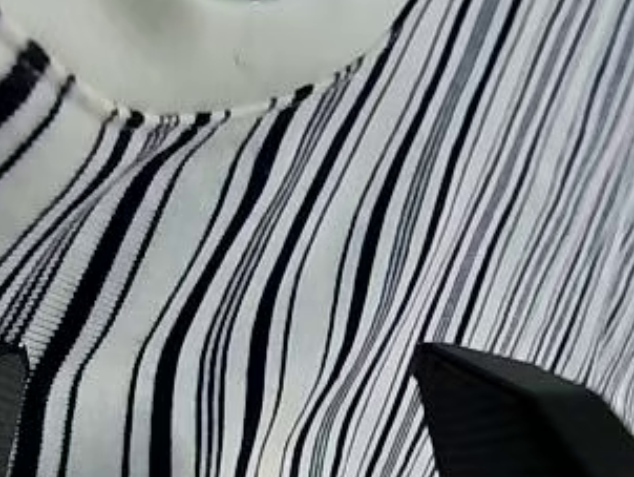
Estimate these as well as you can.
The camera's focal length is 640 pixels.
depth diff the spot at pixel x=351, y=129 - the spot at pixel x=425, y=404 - 5.8cm.
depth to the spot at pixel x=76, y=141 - 9.4cm.
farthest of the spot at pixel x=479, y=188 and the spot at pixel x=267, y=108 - The spot at pixel x=479, y=188.
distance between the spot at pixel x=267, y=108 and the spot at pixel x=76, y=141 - 4.6cm.
